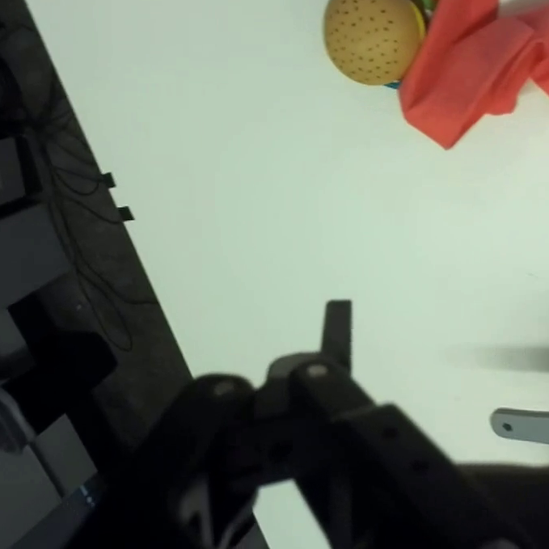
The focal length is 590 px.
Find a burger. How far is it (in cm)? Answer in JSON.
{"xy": [369, 31], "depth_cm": 37.0}
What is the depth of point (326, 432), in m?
0.103
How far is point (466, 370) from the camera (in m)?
0.548
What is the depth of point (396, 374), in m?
0.599
